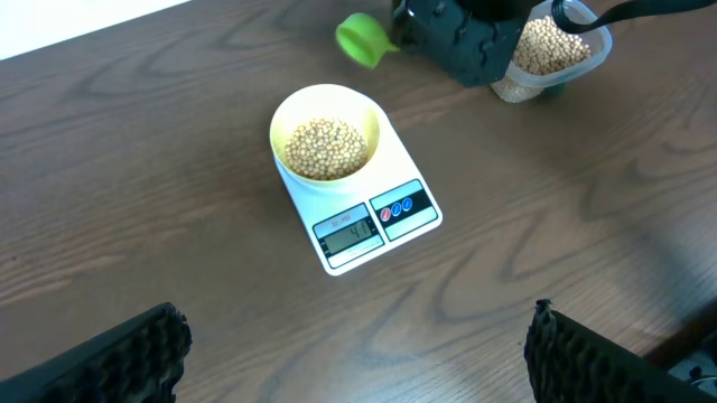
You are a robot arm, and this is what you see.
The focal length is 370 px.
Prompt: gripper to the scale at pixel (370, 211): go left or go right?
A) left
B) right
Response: B)

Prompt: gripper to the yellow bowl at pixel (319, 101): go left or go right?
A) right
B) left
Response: B)

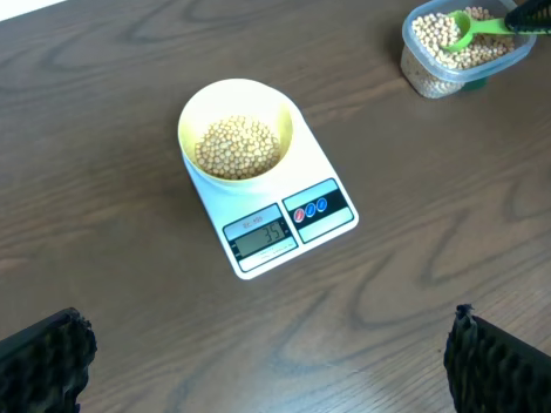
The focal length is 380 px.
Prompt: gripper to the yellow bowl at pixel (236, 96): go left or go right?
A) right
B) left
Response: B)

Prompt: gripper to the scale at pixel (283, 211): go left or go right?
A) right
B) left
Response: A)

